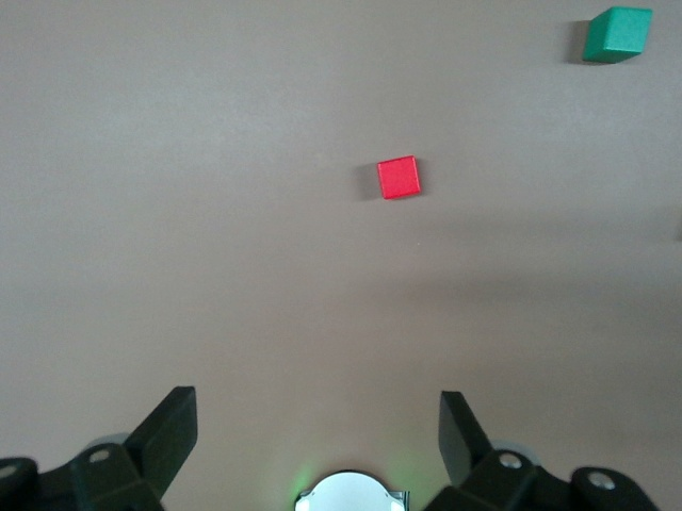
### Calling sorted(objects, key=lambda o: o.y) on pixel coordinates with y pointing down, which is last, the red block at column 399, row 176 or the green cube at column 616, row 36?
the red block

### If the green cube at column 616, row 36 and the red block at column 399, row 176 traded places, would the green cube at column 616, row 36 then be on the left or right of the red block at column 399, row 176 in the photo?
left

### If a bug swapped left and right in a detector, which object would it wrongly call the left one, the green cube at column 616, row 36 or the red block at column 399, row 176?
the green cube

